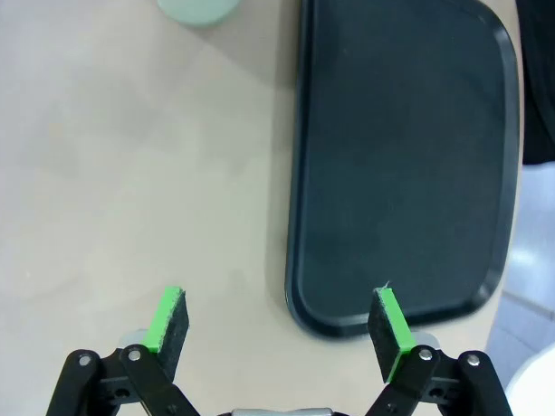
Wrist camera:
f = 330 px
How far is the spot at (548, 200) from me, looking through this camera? around 159.3 centimetres
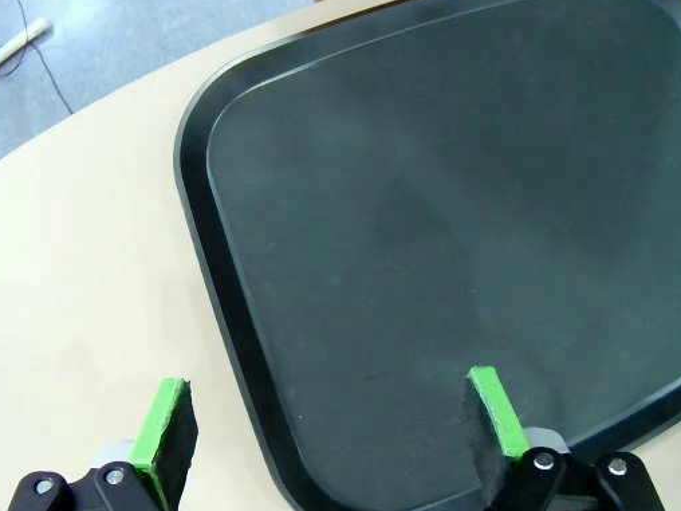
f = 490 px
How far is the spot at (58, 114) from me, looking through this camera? around 127.2 centimetres
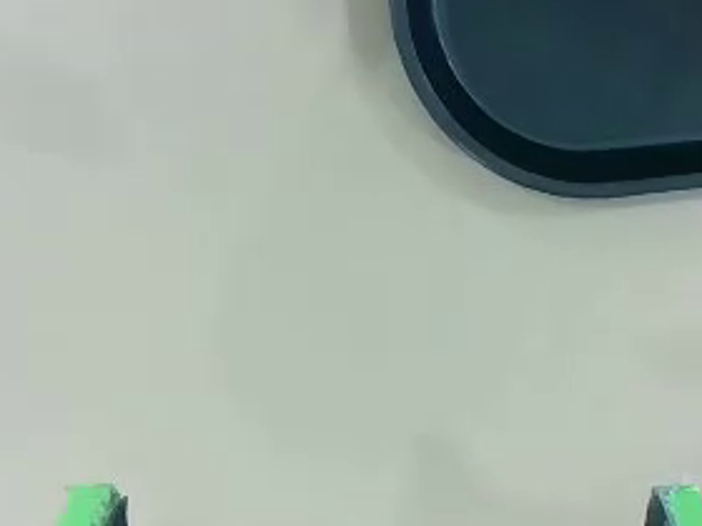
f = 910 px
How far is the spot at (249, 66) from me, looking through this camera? around 27.9 centimetres
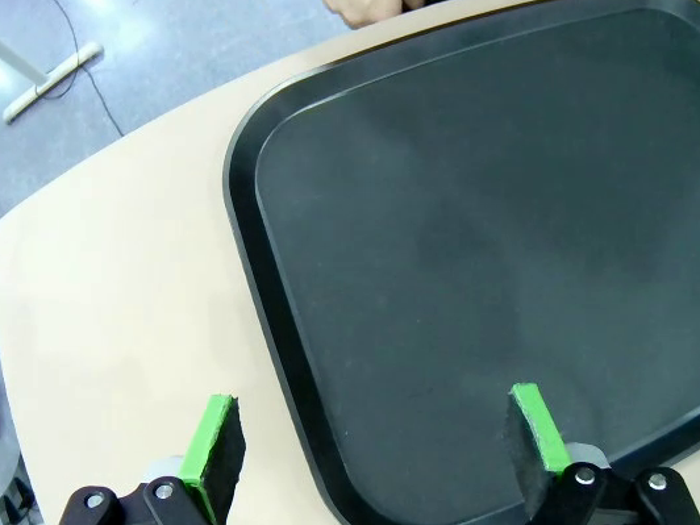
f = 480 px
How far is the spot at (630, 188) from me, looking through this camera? around 22.2 centimetres
